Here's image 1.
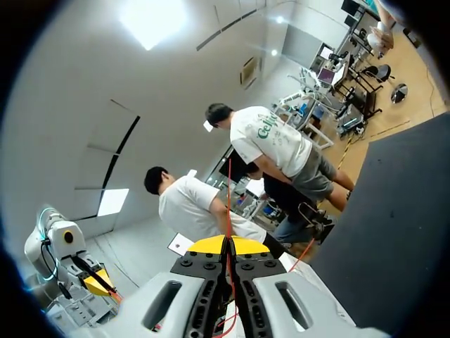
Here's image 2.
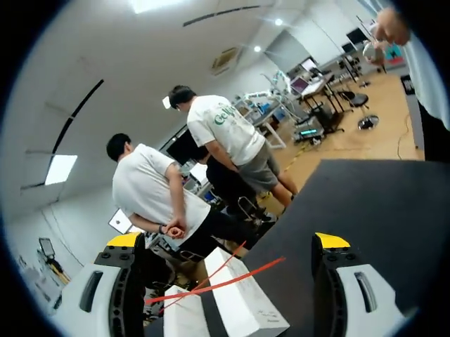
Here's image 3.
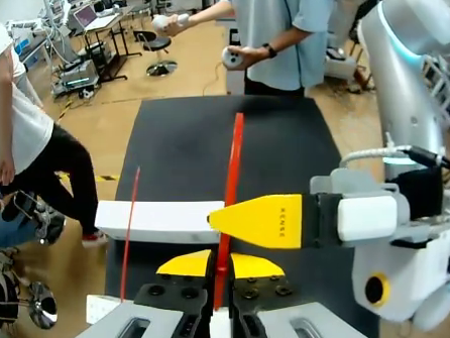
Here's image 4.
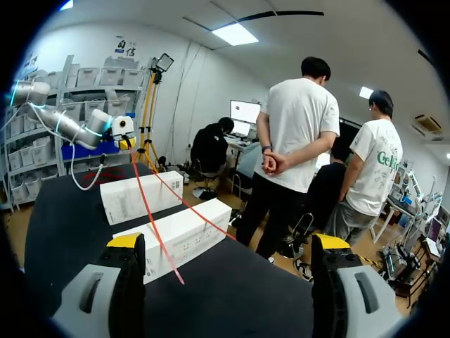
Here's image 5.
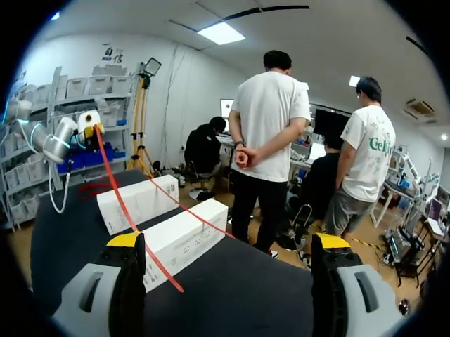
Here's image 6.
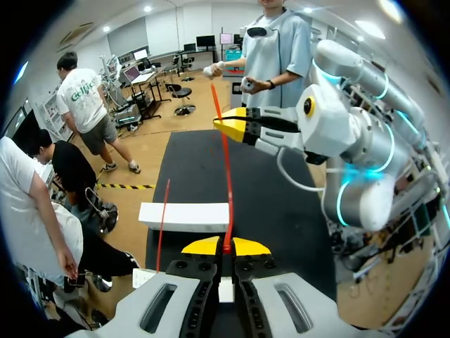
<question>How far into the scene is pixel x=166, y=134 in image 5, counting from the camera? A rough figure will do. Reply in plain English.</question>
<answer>I'd estimate 9 feet.</answer>
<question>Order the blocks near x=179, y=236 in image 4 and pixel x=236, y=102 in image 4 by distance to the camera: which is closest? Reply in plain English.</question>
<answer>the blocks near x=179, y=236 in image 4</answer>
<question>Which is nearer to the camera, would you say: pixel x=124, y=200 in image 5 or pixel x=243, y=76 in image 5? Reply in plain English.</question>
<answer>Pixel x=124, y=200 in image 5.</answer>
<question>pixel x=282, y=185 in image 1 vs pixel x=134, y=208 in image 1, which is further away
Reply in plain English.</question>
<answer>Pixel x=134, y=208 in image 1 is the more distant one.</answer>
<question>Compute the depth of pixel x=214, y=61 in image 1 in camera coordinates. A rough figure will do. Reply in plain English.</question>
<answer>The camera is 7 feet from pixel x=214, y=61 in image 1.</answer>
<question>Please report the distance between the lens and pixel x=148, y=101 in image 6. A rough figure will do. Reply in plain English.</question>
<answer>Pixel x=148, y=101 in image 6 sits about 7 feet away.</answer>
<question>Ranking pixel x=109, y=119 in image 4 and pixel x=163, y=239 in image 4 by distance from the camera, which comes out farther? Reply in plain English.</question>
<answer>pixel x=109, y=119 in image 4</answer>
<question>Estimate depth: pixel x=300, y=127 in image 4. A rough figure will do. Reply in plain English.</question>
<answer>Roughly 2 feet from the viewpoint.</answer>
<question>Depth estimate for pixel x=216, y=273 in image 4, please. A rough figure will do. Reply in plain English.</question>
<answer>About 1 foot.</answer>
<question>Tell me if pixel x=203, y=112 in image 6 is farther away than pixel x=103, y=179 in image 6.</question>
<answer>yes</answer>
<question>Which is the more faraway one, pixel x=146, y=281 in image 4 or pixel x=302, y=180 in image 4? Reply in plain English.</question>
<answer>I think pixel x=302, y=180 in image 4.</answer>
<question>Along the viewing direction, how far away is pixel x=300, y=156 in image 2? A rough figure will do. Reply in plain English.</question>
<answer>Approximately 7 feet.</answer>
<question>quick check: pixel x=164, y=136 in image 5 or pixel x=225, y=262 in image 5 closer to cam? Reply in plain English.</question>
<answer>It looks like pixel x=225, y=262 in image 5 is nearer.</answer>
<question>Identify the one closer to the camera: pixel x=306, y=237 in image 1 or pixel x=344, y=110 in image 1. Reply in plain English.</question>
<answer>Pretty sure it's pixel x=306, y=237 in image 1.</answer>
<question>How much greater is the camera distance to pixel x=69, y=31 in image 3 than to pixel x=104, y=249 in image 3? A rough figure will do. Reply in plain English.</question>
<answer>Roughly 2 feet.</answer>
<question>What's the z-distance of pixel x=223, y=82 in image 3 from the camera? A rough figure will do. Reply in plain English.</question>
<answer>7 feet or so.</answer>
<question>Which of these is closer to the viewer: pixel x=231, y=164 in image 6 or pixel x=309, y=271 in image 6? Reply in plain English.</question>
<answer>Pixel x=309, y=271 in image 6.</answer>
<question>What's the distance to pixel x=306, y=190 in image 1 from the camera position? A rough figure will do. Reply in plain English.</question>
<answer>The depth is 3 feet.</answer>
